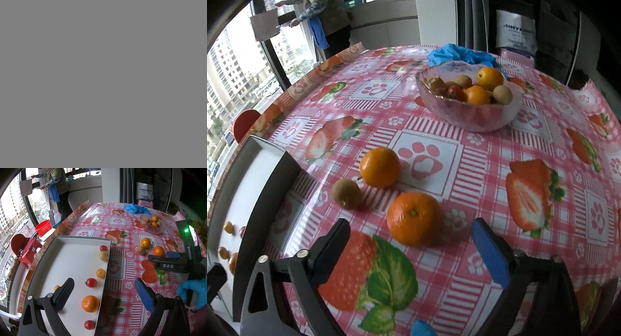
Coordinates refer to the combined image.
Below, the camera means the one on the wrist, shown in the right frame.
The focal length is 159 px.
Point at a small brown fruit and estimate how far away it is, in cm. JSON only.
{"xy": [346, 194], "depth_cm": 12.0}
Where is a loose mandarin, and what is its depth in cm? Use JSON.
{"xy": [414, 218], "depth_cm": 9.3}
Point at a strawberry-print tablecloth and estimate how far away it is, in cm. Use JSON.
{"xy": [531, 144], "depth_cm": 14.6}
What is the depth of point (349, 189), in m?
0.121
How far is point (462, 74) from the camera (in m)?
0.183
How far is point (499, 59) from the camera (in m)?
0.292
